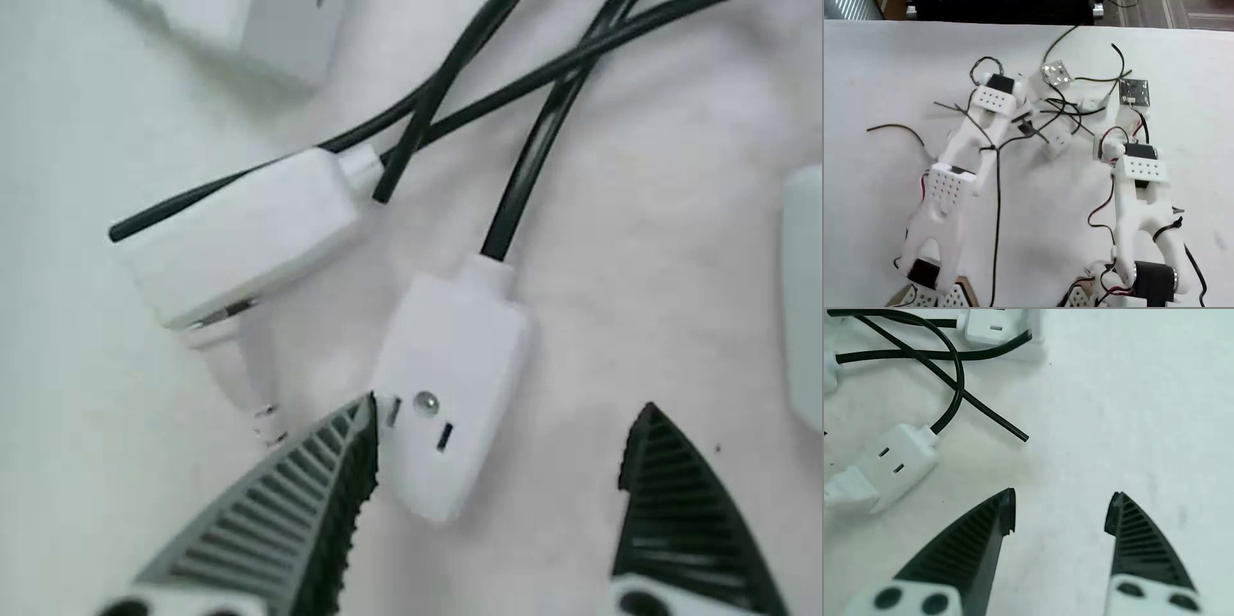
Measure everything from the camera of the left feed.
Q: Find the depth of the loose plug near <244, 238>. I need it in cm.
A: 12 cm
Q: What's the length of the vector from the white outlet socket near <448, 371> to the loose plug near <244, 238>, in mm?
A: 50 mm
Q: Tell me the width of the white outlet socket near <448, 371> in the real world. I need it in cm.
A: 3 cm
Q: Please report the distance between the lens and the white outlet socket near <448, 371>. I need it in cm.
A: 12 cm
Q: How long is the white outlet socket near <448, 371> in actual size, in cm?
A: 5 cm
